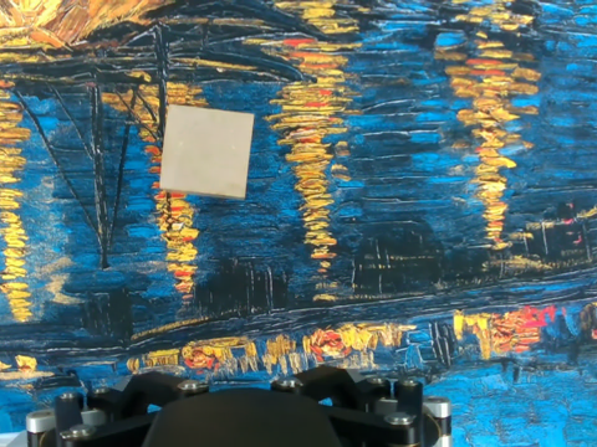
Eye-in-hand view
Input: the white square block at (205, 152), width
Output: about 0.059 meters
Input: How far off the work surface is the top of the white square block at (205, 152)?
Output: about 0.059 meters
